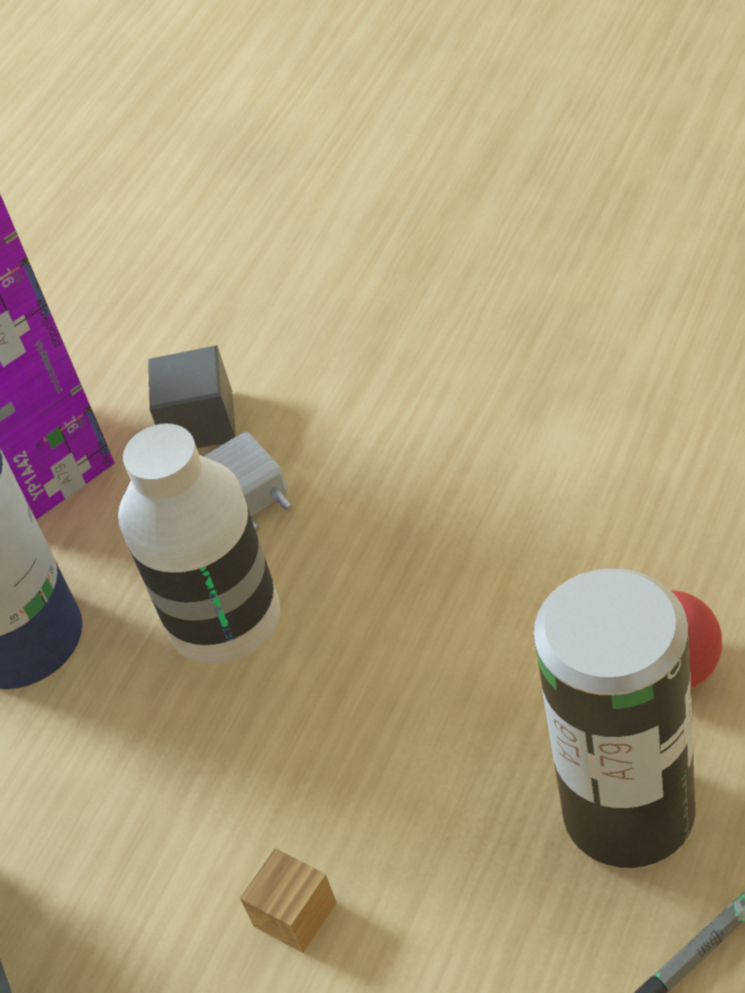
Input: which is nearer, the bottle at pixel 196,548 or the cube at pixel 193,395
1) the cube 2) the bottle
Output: 2
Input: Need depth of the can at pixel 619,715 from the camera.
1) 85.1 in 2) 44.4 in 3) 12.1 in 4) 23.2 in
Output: 4
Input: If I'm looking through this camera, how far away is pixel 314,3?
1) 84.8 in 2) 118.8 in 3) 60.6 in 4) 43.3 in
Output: 4
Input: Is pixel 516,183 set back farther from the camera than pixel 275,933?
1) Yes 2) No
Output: 1
